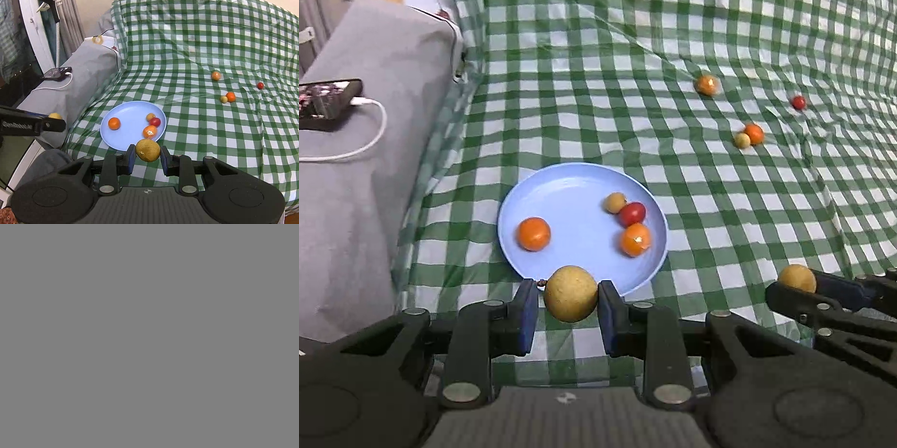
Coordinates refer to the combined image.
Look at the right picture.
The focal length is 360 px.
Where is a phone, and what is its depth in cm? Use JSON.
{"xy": [305, 105], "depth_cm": 30.4}
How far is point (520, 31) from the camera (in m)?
0.641
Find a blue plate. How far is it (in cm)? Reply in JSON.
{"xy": [574, 188], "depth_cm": 47.0}
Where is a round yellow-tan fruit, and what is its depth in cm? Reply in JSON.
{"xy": [570, 293], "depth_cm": 14.0}
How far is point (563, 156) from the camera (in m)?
0.518
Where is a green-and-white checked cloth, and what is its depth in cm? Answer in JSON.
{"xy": [676, 1], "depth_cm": 64.1}
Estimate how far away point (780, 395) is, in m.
0.053
